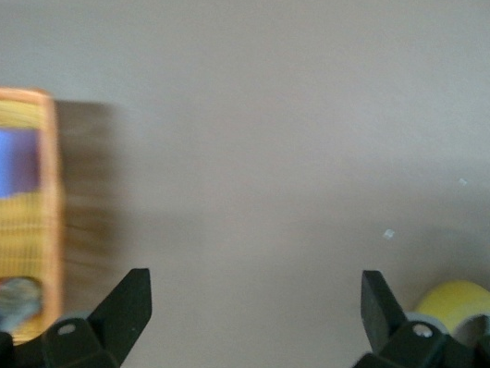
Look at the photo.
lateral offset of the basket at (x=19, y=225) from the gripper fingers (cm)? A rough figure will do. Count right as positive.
-26
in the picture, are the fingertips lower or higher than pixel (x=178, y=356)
higher
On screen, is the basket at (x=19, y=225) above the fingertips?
yes
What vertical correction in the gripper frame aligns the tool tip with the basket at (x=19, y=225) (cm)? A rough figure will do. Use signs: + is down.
3
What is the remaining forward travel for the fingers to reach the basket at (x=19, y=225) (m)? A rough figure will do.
0.20
